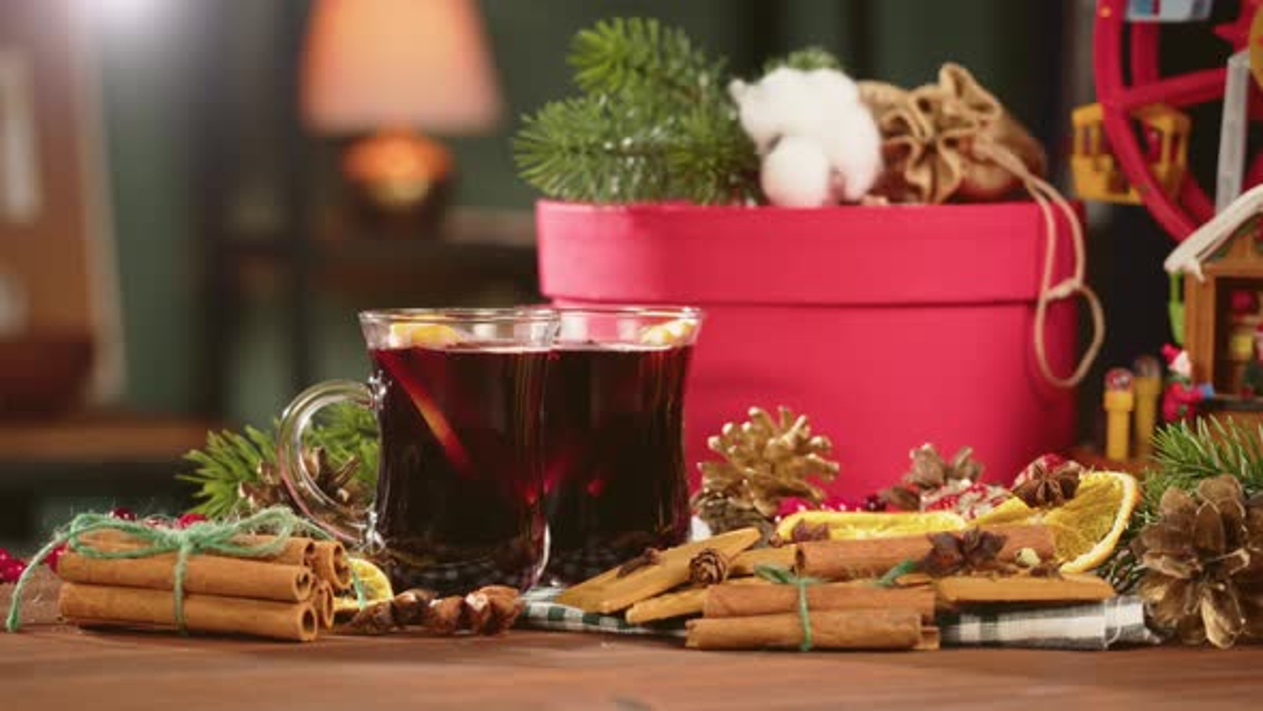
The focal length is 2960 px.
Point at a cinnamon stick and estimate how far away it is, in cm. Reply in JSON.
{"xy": [193, 611], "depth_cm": 103.8}
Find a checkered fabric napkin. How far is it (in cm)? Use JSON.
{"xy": [951, 626], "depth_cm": 102.8}
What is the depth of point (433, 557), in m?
1.087
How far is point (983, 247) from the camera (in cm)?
129.3
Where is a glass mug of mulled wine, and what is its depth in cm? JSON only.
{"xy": [442, 446], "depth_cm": 108.2}
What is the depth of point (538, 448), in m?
1.101
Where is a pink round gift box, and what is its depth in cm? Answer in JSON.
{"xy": [844, 322], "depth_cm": 129.2}
